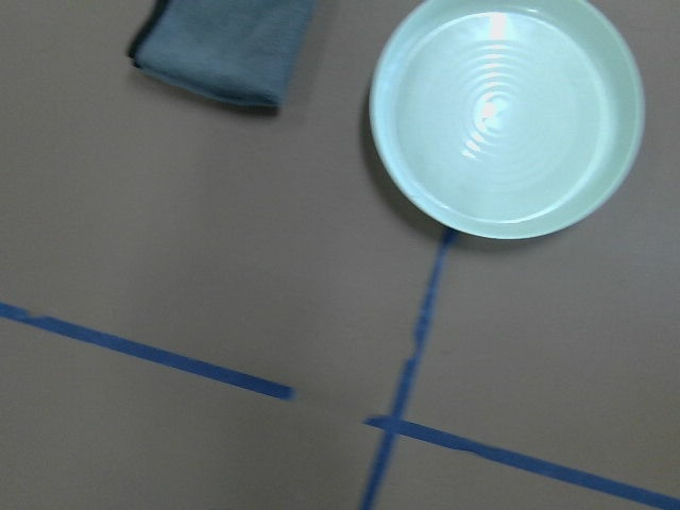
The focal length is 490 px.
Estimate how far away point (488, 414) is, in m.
0.338
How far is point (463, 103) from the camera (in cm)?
35.0
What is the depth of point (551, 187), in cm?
34.3
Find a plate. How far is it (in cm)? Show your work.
Pixel: (508, 101)
Edges: (371, 119), (643, 119)
Apparent size = 643 - 371 = 272 px
Physical size ≈ 18.8 cm
Distance from the camera = focal length · physical size / apparent size = 490 · 18.8 / 272 = 33.9 cm
